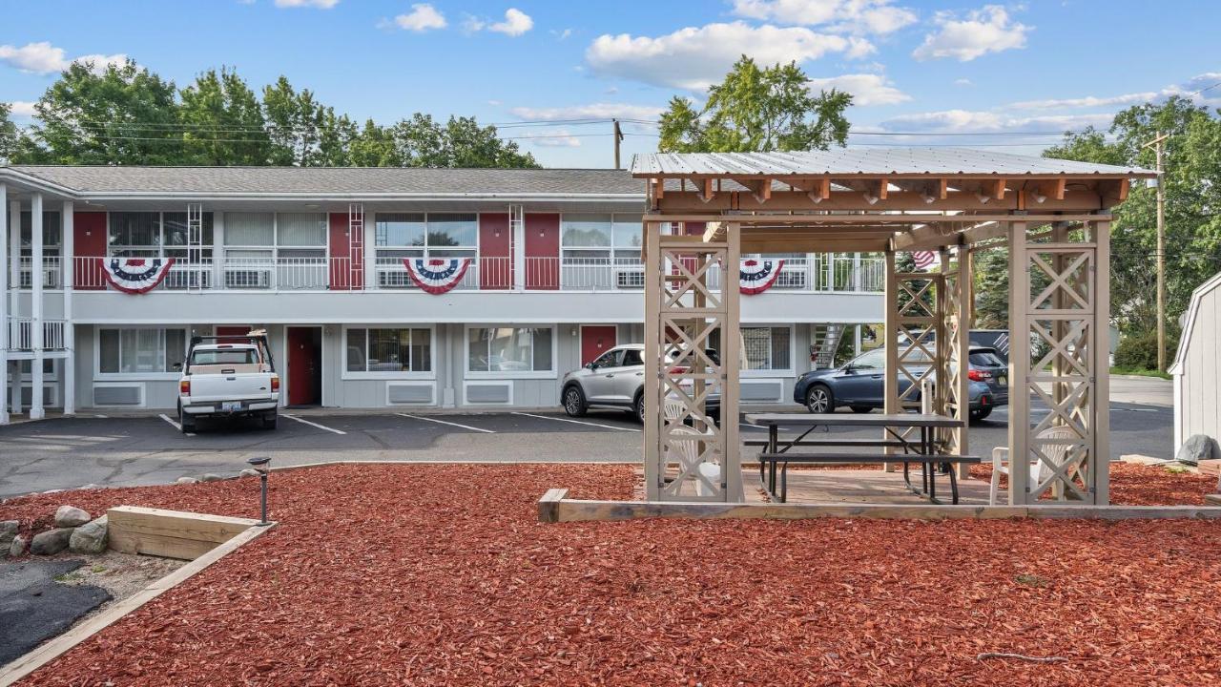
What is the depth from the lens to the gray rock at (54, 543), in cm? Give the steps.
Edge pixels: (29, 544), (73, 530)
Actual size across the view ≈ 39.8 cm
Size in the image = √((73 − 29)² + (544 − 530)²) = 46 px
Focal length ≈ 870 px
Distance from the camera = focal length × actual size / size in the image = 870 × 39.8 / 46 = 752.7 cm
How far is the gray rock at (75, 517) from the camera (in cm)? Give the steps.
Edge pixels: (53, 516), (91, 516)
Actual size across the view ≈ 34.2 cm
Size in the image = 91 − 53 = 38 px
Distance from the camera = focal length × actual size / size in the image = 870 × 34.2 / 38 = 783.0 cm
